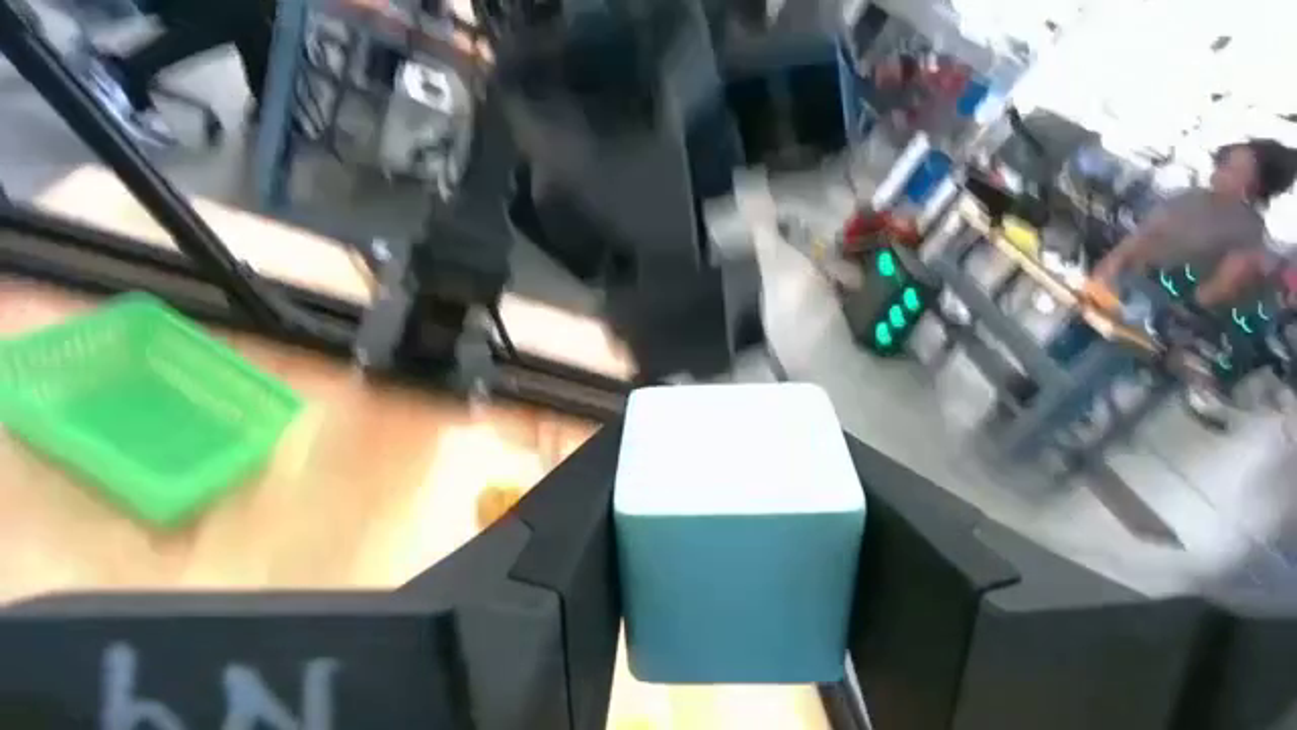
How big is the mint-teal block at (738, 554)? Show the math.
Physical span ≈ 4.2 cm
Opposite edges: (738, 384), (738, 682)
Span in the image = 682 - 384 = 298 px
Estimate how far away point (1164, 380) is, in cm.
299.9
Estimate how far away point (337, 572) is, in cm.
43.4
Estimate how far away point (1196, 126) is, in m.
3.737
